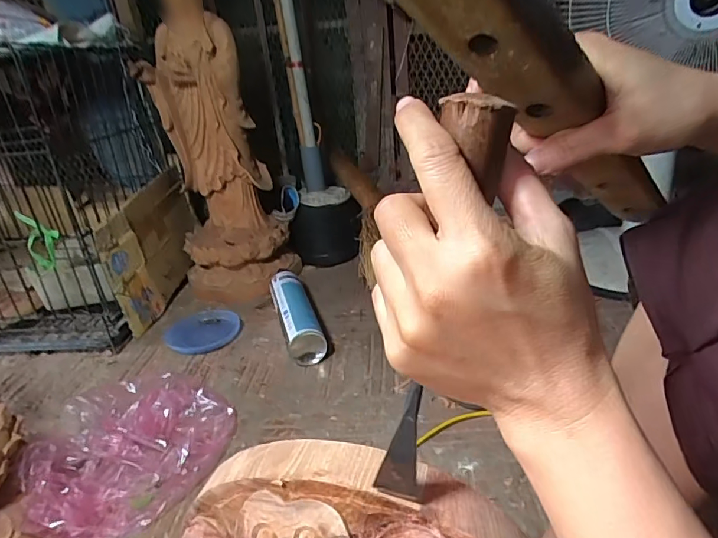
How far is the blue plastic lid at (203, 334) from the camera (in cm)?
90.1
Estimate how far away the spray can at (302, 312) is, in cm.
90.1
